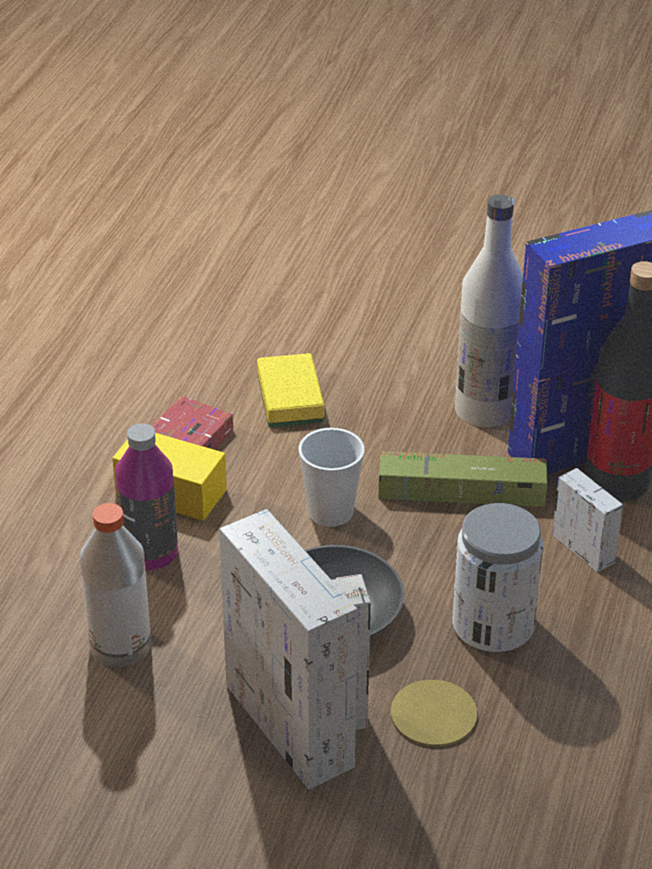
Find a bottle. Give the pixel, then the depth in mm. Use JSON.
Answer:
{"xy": [115, 591], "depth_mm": 1865}

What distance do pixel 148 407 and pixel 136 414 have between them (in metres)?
0.02

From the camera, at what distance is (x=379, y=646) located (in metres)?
1.96

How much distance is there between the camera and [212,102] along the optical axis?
9.383 ft

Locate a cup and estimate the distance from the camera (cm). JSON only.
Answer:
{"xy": [331, 473], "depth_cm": 204.2}

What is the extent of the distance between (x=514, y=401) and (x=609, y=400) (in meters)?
0.13

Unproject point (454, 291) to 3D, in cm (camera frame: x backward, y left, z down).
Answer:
(-246.8, -17.3, -19.2)

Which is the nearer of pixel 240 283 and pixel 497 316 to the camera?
pixel 497 316

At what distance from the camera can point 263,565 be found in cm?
173.3

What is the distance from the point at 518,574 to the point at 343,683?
0.24 metres

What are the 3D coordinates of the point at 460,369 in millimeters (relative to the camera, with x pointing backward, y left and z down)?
(-2218, -163, -79)

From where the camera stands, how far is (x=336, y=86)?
290.1cm

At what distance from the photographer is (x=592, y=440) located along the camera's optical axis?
6.942ft

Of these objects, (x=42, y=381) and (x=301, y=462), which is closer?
(x=301, y=462)

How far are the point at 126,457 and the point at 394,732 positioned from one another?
0.41 meters

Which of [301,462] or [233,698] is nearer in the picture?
[233,698]

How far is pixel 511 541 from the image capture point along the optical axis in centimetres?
187.8

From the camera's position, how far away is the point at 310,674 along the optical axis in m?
1.71

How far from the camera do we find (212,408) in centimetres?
223.0
